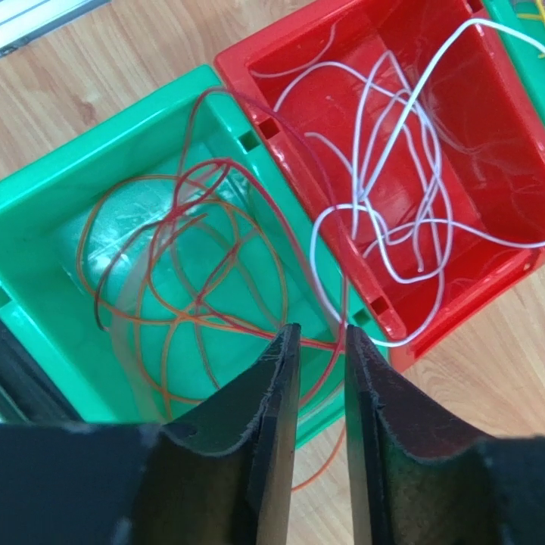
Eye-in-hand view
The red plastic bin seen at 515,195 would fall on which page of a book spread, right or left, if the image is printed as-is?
right
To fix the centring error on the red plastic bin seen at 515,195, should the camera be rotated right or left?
right
